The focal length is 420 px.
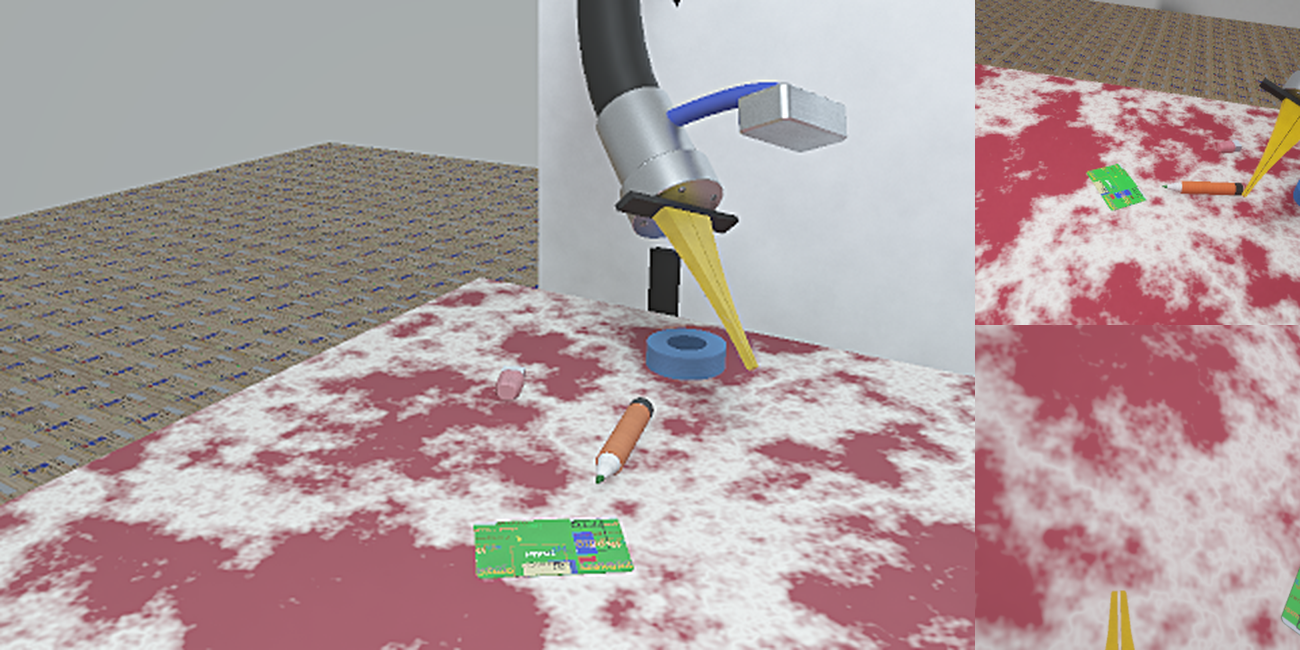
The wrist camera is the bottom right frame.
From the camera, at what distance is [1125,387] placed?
256 mm

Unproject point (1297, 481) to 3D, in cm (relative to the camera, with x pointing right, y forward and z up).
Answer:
(10.3, 27.7, 0.4)

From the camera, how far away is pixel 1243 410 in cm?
28.3

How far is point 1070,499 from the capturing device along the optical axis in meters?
0.217

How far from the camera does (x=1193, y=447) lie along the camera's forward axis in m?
0.257

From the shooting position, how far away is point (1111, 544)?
8.50 inches

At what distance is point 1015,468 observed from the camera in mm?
212

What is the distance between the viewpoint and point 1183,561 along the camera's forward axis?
0.745ft

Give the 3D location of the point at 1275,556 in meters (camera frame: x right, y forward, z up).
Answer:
(0.080, 0.249, -0.040)

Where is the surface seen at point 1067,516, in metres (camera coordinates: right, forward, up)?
(-0.036, 0.213, -0.015)

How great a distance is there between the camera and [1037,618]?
19.0 cm

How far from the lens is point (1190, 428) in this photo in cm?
26.2
